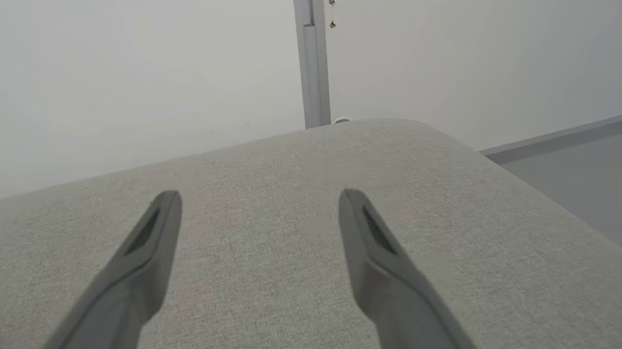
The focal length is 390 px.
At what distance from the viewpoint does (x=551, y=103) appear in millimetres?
1044

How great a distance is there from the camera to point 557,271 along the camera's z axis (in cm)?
30.5

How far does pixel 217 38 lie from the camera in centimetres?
58.8

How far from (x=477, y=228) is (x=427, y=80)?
58.4 cm

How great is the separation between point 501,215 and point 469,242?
0.175 feet

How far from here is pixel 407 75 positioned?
0.83 metres

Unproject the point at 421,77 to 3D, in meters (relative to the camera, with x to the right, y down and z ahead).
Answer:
(0.232, -0.207, 0.853)

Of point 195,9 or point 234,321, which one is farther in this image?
point 195,9

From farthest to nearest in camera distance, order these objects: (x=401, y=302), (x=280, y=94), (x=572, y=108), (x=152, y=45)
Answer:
(x=572, y=108), (x=280, y=94), (x=152, y=45), (x=401, y=302)

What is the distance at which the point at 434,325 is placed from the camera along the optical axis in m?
0.07

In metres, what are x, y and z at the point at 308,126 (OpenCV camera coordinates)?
(-0.005, -0.092, 0.741)

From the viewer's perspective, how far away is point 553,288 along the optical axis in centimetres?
29.2

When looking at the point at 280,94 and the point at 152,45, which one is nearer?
the point at 152,45

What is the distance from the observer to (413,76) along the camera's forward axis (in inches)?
33.19

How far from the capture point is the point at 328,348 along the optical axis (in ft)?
0.83

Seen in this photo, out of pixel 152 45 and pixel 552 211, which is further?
pixel 152 45

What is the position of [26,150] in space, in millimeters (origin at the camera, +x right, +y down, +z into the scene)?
(-444, -35, 551)

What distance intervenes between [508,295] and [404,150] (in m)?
0.21

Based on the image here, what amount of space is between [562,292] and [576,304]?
1.1 centimetres

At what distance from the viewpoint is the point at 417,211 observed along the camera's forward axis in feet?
1.19

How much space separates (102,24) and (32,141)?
217 millimetres

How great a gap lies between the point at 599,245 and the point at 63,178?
0.68 m

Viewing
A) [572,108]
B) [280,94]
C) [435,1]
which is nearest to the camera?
[280,94]
